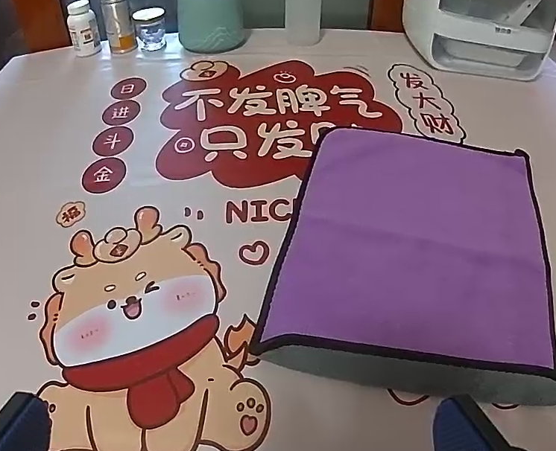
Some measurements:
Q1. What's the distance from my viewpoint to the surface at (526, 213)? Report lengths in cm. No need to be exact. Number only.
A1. 50

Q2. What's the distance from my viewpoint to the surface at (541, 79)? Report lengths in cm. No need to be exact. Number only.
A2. 75

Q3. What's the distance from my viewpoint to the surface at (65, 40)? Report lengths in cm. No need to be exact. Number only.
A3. 78

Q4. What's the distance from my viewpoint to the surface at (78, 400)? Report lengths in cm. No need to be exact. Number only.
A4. 34

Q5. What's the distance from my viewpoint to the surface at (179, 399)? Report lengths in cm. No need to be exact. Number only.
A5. 35

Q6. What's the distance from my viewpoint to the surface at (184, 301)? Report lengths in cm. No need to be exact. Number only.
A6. 41

